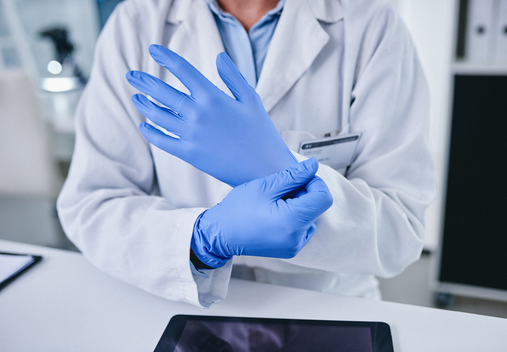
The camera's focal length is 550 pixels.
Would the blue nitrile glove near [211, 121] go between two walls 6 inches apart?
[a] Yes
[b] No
a
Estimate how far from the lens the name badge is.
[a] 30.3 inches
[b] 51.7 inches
a
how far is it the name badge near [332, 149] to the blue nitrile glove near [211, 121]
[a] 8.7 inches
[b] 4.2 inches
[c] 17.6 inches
a
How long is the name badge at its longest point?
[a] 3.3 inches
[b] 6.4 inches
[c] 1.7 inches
a
